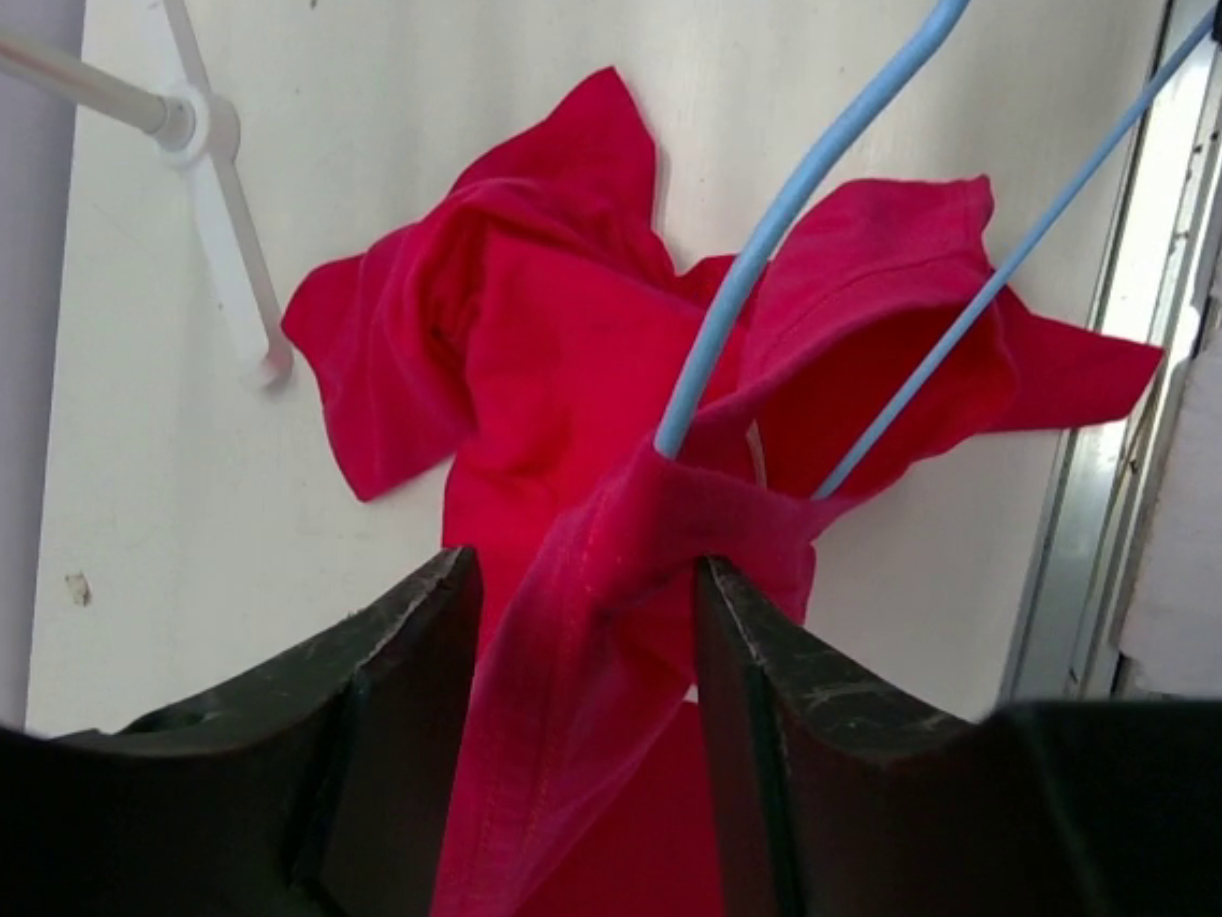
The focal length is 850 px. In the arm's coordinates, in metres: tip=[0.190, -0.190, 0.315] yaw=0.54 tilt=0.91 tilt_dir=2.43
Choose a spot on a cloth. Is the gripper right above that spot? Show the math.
Cloth: pixel (512, 331)
Where the gripper would land: (833, 490)
Offset right in the picture ≈ -0.139 m
Offset up in the picture ≈ 0.077 m
Picture right, in the arm's axes = (cos(yaw), sin(yaw)) = (cos(0.54), sin(0.54)) = (0.858, 0.514)
Picture up, in the arm's axes = (-sin(yaw), cos(yaw)) = (-0.514, 0.858)
Move = offset right × picture right + offset up × picture up = -0.139 × (0.858, 0.514) + 0.077 × (-0.514, 0.858) = (-0.159, -0.005) m
Goal = tip + move = (0.190, -0.190) + (-0.159, -0.005) = (0.031, -0.195) m
Length of the move = √((-0.159)² + (-0.005)²) = 0.159 m
Lined up (within 0.02 m)? 0.159 ≥ 0.02, so no
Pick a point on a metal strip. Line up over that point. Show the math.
Metal strip: pixel (1180, 181)
Where the gripper would land: (833, 490)
Offset right in the picture ≈ 0.150 m
Offset up in the picture ≈ 0.140 m
Picture right, in the arm's axes = (cos(yaw), sin(yaw)) = (cos(0.54), sin(0.54)) = (0.858, 0.514)
Picture up, in the arm's axes = (-sin(yaw), cos(yaw)) = (-0.514, 0.858)
Move = offset right × picture right + offset up × picture up = 0.150 × (0.858, 0.514) + 0.140 × (-0.514, 0.858) = (0.057, 0.197) m
Goal = tip + move = (0.190, -0.190) + (0.057, 0.197) = (0.247, 0.007) m
Length of the move = √(0.057² + 0.197²) = 0.205 m
Already lined up (within 0.02 m)? 0.205 ≥ 0.02, so no
